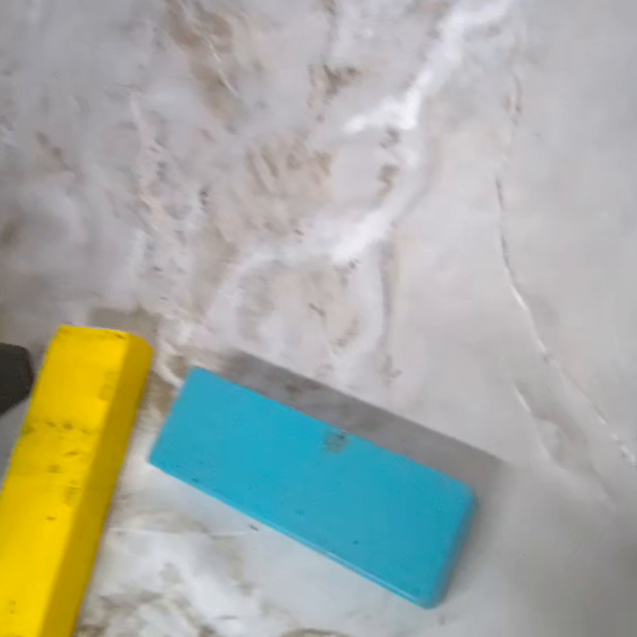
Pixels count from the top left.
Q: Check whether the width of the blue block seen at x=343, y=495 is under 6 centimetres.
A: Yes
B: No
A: A
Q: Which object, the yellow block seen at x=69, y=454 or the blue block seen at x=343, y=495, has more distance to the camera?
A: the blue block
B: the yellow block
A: B
